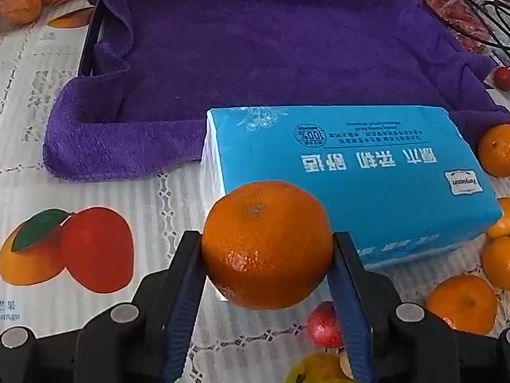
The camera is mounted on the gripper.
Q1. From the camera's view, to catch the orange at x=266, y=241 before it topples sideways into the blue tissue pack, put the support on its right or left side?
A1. right

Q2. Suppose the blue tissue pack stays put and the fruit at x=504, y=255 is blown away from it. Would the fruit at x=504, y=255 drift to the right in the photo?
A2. yes

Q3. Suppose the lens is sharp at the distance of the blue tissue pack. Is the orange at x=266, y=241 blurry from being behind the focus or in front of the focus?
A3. in front of the focus

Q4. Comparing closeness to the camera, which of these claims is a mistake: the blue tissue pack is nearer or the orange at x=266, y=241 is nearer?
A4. the blue tissue pack is nearer

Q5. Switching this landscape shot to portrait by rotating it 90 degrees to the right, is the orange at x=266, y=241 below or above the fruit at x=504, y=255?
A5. above

